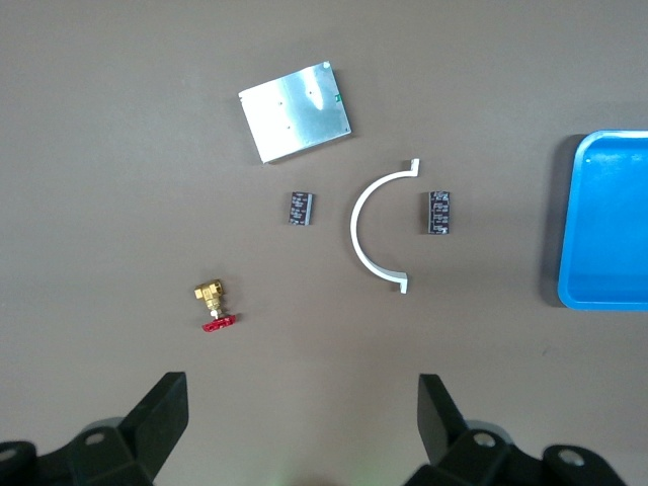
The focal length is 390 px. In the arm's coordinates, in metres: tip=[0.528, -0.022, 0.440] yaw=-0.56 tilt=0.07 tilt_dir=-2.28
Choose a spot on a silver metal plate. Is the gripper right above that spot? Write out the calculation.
Silver metal plate: pixel (296, 113)
Going straight down, the gripper lands at: (323, 242)
Gap right in the picture ~ -0.033 m
Gap up in the picture ~ 0.185 m
Picture right, in the arm's axes = (cos(yaw), sin(yaw)) = (cos(-0.56), sin(-0.56)) = (0.847, -0.531)
Picture up, in the arm's axes = (-sin(yaw), cos(yaw)) = (0.531, 0.847)
Move = gap right * picture right + gap up * picture up = -0.033 * (0.847, -0.531) + 0.185 * (0.531, 0.847) = (0.070, 0.174) m
Goal = tip + move = (0.528, -0.022) + (0.070, 0.174) = (0.598, 0.152) m
Length of the move = sqrt(0.070**2 + 0.174**2) = 0.188 m
Lined up (within 0.02 m)? 0.188 >= 0.02, so no
